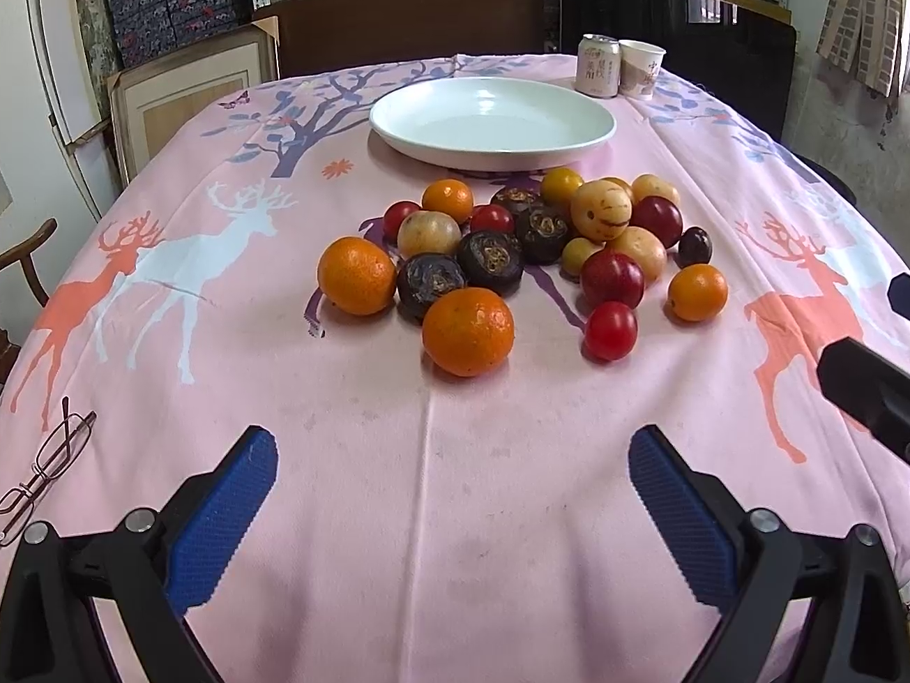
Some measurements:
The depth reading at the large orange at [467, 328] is 8.0 inches.
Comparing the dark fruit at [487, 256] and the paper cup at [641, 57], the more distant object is the paper cup.
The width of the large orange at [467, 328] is 1.8 inches.
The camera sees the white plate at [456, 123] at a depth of 17.6 inches.
